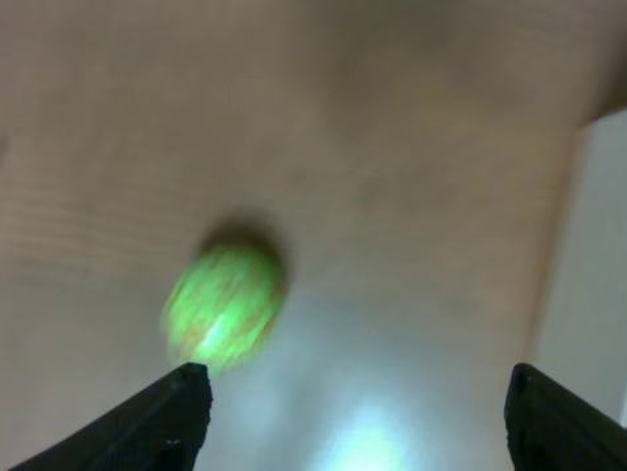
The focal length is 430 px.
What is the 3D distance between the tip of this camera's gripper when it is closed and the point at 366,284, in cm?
20.2

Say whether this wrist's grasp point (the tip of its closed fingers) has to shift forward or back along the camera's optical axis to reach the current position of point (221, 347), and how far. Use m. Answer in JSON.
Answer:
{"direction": "forward", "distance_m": 0.143}

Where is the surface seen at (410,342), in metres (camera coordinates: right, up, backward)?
(0.069, -0.075, -0.295)

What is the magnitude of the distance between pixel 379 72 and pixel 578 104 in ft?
0.454

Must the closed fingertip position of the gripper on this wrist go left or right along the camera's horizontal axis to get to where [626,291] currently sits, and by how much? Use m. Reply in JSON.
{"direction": "right", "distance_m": 0.160}

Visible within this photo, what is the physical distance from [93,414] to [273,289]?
178 mm

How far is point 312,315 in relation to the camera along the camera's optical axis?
0.982ft

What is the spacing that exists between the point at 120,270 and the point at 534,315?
0.961 feet

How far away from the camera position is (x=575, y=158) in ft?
0.911

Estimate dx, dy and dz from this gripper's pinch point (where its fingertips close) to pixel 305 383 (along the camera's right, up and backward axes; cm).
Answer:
(-1.3, -7.2, -20.8)

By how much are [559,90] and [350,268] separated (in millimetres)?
189

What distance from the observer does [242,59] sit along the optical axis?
11.41 inches

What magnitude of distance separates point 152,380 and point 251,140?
7.20 inches

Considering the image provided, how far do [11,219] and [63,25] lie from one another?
13.6 cm

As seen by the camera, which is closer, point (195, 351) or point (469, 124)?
point (195, 351)

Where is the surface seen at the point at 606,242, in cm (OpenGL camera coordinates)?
(17.5, -0.4, -23.7)

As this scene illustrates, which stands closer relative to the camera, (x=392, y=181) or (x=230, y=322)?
(x=230, y=322)

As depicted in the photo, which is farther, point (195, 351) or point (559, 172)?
point (559, 172)

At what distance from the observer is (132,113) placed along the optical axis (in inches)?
11.74

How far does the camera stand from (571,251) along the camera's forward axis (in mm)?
272

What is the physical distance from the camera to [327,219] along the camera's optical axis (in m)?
0.294

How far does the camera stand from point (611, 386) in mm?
204

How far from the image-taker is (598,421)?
0.206 feet

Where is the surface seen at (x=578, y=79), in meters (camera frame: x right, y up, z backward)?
(0.181, 0.107, -0.273)

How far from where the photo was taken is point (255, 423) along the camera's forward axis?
1.011 ft
